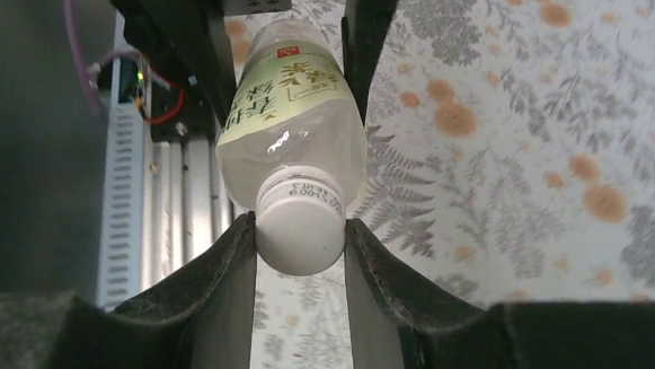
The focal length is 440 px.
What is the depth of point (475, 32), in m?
0.56
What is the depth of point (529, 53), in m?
0.54
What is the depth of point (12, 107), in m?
0.51
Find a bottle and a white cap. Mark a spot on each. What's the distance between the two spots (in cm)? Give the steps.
Bottle: at (291, 148), depth ~ 16.8 cm
White cap: at (299, 204), depth ~ 13.4 cm
Difference across the image ~ 1.9 cm
Depth difference = 16.8 - 13.4 = 3.4 cm
Distance = sqrt(difference across the image**2 + depth difference**2) = sqrt(1.9**2 + 3.4**2) = 3.9 cm
